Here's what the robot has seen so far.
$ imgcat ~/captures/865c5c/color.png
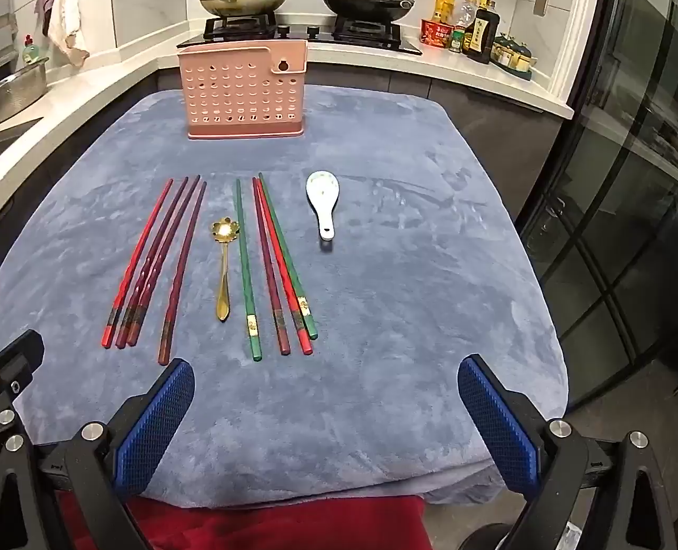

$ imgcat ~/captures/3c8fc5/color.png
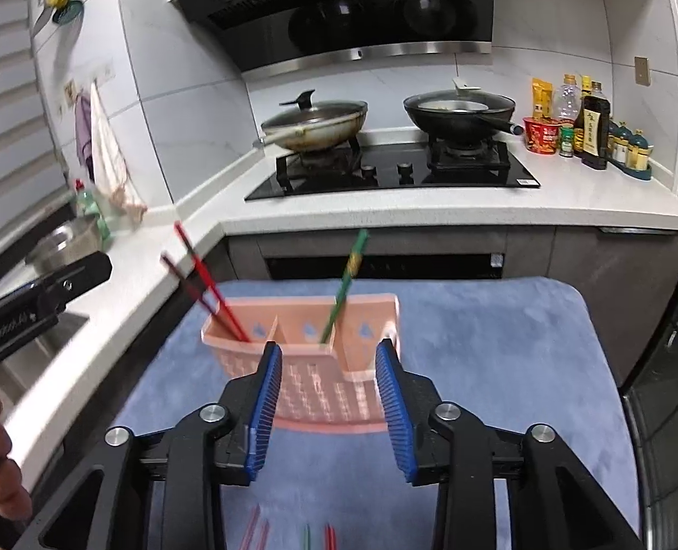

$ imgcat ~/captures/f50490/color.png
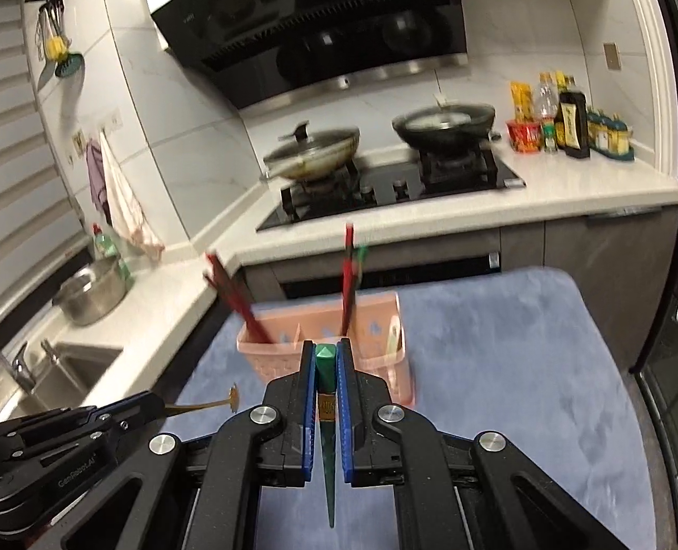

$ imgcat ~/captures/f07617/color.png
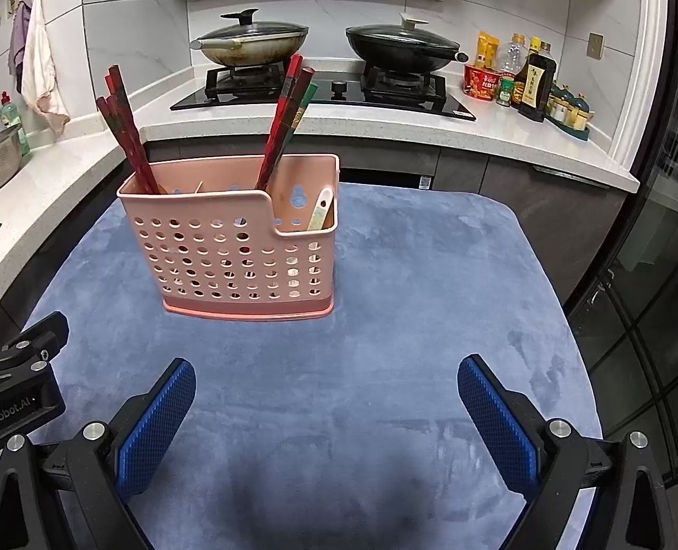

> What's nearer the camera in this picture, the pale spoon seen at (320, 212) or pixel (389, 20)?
pale spoon seen at (320, 212)
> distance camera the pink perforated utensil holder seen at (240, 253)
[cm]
26.0
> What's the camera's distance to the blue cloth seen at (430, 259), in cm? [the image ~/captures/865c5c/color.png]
33.3
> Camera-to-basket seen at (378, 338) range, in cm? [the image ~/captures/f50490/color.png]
39.3
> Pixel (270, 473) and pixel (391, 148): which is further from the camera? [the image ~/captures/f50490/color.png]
pixel (391, 148)
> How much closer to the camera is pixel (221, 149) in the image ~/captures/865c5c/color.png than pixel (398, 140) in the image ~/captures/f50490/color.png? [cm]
73.0
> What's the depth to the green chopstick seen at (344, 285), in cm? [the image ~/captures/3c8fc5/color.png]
29.9
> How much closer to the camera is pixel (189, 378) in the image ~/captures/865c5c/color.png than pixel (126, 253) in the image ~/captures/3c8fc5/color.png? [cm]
61.9
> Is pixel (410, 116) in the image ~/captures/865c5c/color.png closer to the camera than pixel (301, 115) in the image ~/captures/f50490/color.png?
Yes
